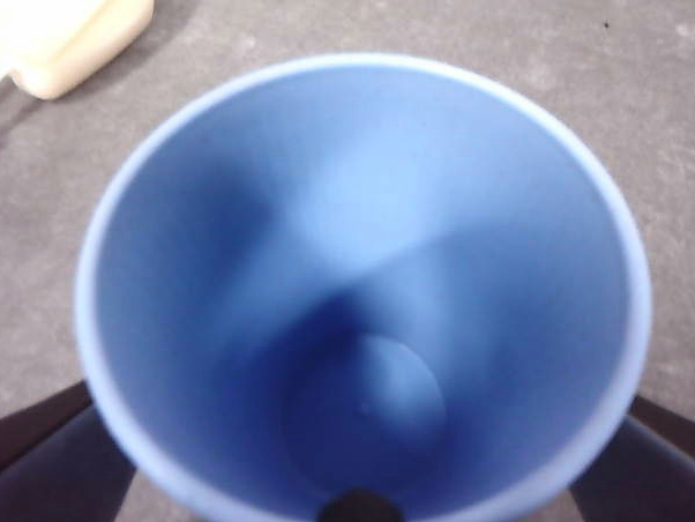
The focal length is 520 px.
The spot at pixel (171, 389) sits 9cm from the camera.
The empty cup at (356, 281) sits 14cm from the camera.
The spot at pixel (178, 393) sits 9cm from the camera.
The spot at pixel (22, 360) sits 18cm from the camera.
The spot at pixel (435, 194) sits 11cm from the camera.
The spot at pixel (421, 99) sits 10cm from the camera.
